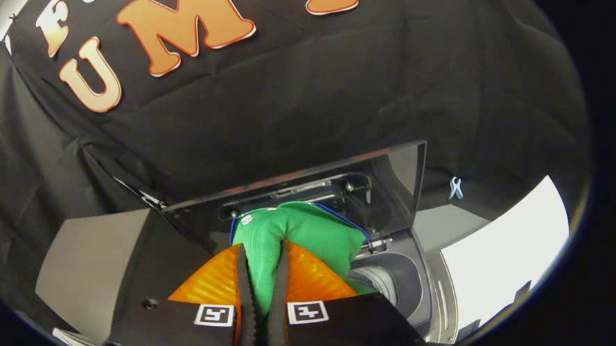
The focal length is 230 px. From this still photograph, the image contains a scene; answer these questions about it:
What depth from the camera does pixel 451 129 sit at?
2.686ft

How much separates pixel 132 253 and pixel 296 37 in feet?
2.28

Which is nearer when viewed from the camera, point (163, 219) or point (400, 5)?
point (163, 219)

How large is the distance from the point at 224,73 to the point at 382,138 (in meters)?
0.63

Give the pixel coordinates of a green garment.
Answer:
[308,233]

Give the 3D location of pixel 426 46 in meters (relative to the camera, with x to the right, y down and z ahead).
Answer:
(0.423, -0.449, 0.562)

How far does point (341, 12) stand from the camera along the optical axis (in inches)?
19.00

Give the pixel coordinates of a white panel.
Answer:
[504,255]

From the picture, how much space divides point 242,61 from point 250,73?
52 millimetres

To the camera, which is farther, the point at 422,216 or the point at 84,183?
the point at 422,216

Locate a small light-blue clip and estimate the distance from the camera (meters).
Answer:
(454, 189), 1.121 meters

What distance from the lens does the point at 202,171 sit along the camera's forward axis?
3.099 ft

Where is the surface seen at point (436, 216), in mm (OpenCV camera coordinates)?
(856, 337, 1300)

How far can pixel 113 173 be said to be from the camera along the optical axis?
2.802 ft

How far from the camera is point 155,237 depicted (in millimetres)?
296

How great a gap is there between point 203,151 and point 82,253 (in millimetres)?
678

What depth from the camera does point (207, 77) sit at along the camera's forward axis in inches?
23.66

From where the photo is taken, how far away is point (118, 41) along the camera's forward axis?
41.7 cm

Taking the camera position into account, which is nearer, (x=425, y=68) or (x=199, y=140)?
(x=425, y=68)

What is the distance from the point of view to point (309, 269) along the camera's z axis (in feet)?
0.36
